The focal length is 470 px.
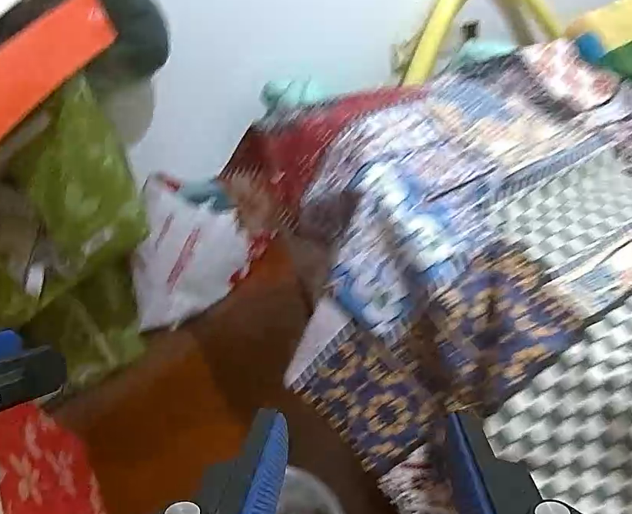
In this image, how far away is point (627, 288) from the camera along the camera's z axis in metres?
0.338

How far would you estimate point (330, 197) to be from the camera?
460 mm

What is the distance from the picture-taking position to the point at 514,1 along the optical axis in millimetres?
1259

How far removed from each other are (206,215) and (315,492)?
59.2 centimetres

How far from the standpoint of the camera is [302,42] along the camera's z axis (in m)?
1.119

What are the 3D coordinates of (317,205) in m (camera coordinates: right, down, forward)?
(0.002, -0.052, 0.484)

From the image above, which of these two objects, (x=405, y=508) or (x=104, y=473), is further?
(x=104, y=473)

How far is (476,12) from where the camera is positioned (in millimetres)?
1255

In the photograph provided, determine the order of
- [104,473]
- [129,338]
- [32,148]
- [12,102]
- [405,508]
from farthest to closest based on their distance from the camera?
[129,338], [104,473], [32,148], [12,102], [405,508]

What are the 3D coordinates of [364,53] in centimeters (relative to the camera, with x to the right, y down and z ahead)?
(12.0, -55.6, 120.4)

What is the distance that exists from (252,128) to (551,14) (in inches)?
53.28

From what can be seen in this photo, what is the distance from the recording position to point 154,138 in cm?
110.9

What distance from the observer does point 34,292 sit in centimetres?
66.4

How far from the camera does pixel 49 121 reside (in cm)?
54.0

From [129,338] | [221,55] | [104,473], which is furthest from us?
[221,55]

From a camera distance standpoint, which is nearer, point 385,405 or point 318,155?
point 385,405

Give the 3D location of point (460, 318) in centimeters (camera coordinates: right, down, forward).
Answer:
(11.7, 4.9, 37.2)

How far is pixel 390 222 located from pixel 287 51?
87.8cm

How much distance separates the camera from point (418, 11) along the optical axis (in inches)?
46.36

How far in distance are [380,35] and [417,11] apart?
0.133 meters

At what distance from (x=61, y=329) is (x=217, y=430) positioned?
1.185ft

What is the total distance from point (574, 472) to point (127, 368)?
91.0cm

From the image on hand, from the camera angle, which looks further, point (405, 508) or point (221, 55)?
point (221, 55)
